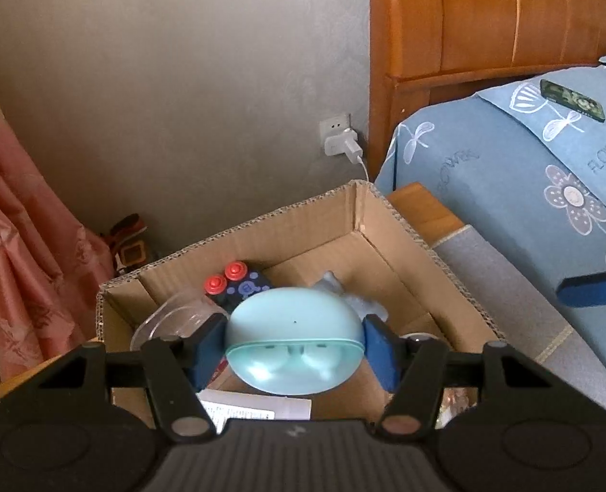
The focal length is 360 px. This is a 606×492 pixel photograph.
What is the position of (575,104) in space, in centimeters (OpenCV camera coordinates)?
(56.7, -28.8, 53.8)

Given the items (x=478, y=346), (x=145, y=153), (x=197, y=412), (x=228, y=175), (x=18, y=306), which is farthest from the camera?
(x=228, y=175)

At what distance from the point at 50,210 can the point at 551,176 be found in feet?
2.974

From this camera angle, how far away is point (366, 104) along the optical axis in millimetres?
878

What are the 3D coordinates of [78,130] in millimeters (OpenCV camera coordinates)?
(-469, -239, 616)

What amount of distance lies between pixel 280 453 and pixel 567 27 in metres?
1.164

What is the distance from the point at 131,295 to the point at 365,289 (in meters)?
0.205

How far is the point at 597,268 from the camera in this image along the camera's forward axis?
0.421 metres

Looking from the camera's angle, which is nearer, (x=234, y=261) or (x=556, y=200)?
(x=234, y=261)

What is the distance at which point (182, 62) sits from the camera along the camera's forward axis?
621 mm

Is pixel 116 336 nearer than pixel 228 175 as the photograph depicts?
Yes

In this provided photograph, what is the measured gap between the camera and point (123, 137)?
67.6cm

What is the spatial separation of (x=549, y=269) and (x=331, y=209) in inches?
14.26

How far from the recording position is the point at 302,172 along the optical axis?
954mm

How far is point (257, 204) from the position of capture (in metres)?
0.971

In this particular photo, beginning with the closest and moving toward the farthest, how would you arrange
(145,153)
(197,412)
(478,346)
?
(197,412), (478,346), (145,153)

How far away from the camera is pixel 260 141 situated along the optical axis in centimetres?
83.6

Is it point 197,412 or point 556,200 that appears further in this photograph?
point 556,200

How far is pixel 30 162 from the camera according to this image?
0.448 meters

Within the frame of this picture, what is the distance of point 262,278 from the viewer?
0.296 m

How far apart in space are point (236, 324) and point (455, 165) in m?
0.556

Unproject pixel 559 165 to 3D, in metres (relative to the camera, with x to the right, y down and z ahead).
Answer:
(0.505, -0.154, 0.558)

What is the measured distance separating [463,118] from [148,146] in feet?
2.214
